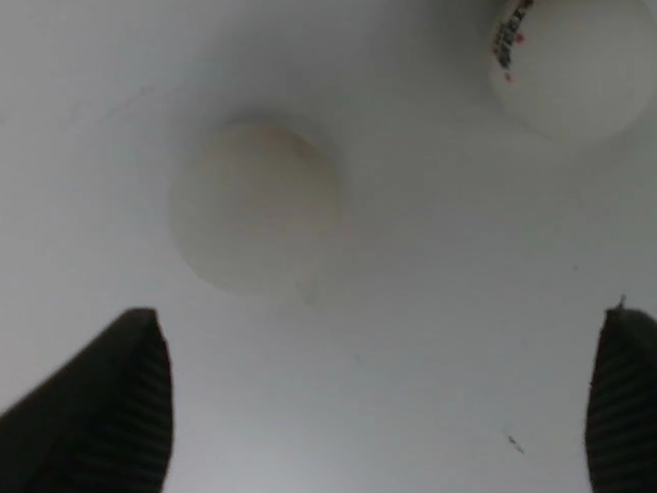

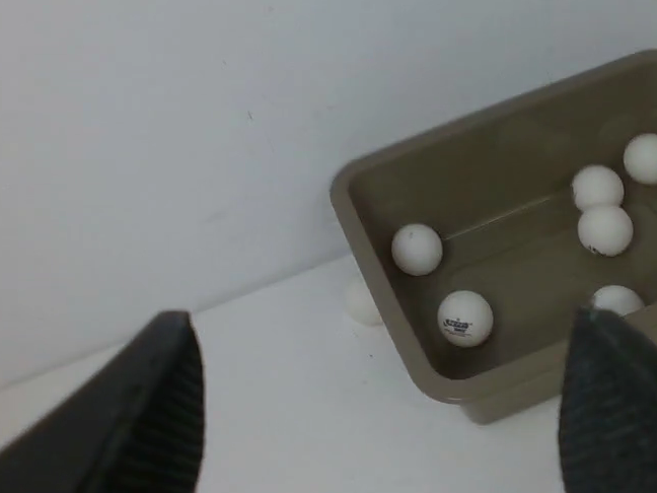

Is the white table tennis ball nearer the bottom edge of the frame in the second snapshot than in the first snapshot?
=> yes
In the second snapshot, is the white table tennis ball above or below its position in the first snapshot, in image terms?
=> below
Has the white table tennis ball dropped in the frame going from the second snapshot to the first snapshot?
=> no
